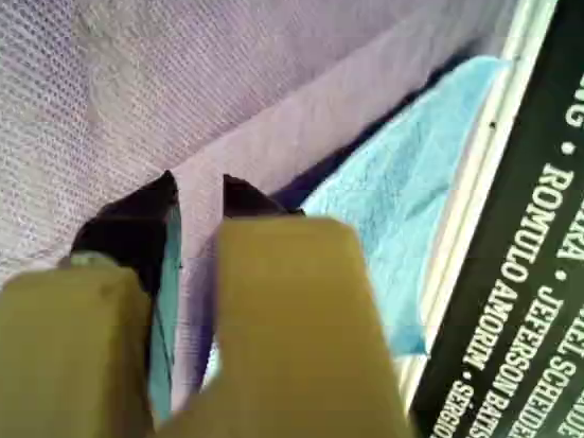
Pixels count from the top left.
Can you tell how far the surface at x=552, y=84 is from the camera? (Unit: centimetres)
50.9
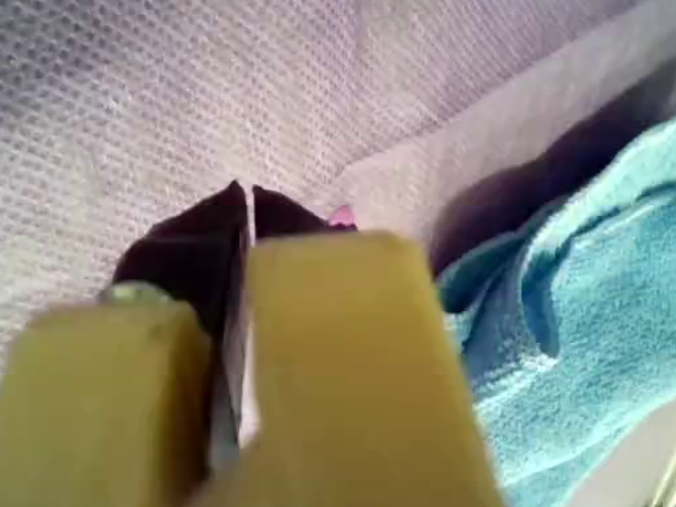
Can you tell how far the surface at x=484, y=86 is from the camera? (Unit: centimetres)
13.6
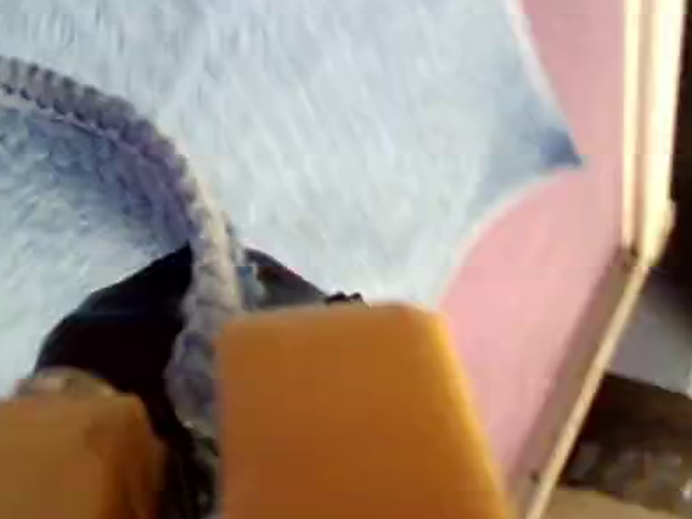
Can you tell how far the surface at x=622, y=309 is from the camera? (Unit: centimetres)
68.7
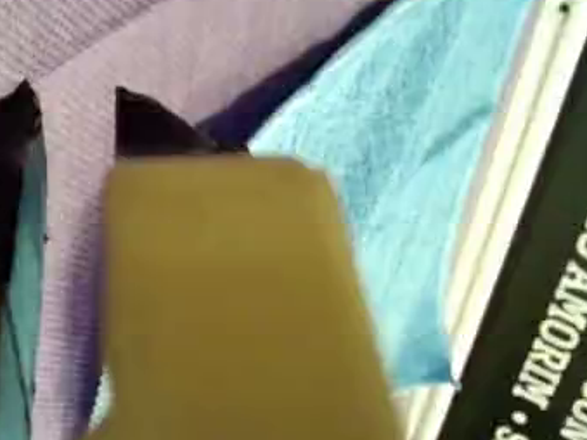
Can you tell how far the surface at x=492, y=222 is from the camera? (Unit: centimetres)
60.7
